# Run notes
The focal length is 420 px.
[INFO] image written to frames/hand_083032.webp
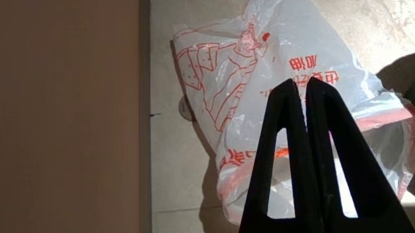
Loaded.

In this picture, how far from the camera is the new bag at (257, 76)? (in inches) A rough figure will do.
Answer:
22
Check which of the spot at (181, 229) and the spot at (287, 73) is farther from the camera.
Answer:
spot at (181, 229)
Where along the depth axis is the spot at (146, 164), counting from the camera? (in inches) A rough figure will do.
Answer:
27
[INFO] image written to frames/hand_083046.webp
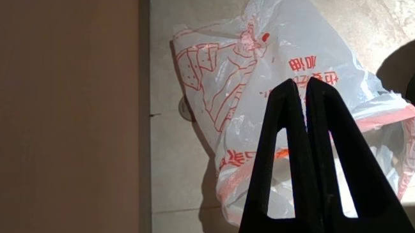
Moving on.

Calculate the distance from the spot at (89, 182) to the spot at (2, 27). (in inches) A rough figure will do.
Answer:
7
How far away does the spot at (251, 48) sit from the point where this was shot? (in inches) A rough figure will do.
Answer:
25
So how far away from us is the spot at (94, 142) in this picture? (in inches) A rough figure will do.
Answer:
17
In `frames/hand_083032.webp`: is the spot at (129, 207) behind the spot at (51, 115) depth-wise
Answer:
yes
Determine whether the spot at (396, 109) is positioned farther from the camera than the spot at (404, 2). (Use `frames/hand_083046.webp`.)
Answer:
no
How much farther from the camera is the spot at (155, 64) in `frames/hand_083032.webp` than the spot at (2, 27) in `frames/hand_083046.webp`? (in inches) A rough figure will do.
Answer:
19
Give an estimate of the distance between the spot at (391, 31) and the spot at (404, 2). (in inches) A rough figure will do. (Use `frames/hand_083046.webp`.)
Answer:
3
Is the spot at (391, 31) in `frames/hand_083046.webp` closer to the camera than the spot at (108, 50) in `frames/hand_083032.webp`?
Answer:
no
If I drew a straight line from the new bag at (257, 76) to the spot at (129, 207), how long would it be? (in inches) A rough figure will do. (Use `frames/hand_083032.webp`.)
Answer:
9
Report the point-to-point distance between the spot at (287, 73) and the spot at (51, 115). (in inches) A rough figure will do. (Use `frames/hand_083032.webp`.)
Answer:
13
